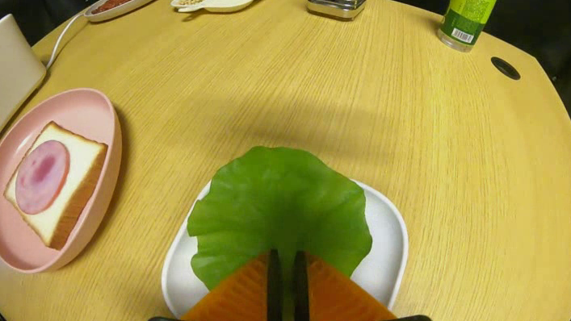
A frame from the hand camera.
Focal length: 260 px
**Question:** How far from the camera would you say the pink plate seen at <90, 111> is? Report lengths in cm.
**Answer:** 21.9 centimetres

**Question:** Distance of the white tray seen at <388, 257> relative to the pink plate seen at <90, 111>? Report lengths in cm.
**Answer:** 30.8 centimetres

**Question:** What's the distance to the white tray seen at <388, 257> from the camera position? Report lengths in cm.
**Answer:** 15.3 centimetres

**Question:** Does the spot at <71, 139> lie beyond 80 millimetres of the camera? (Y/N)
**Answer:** Y

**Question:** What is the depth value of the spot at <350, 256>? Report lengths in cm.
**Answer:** 14.4 centimetres

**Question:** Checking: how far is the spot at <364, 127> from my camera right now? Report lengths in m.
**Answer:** 0.219 metres

